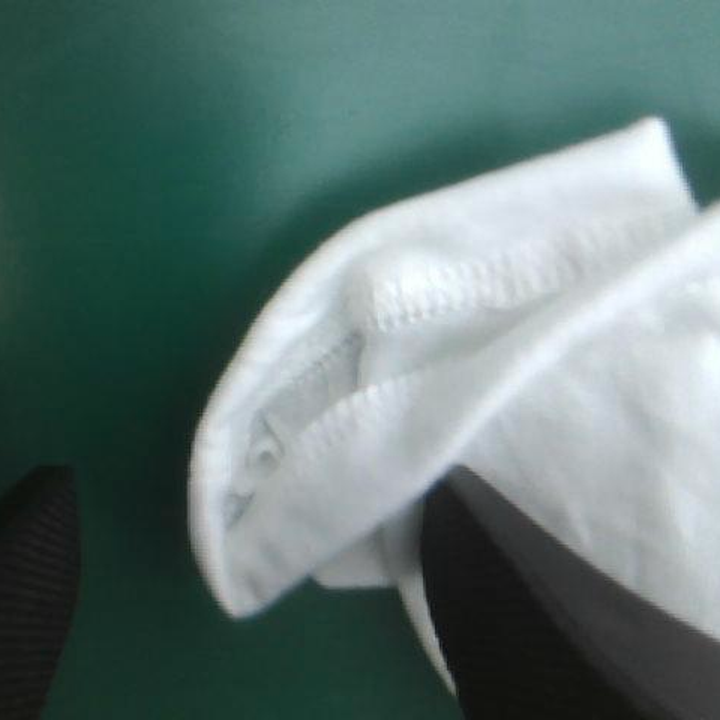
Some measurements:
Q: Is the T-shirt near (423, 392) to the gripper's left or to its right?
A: Right
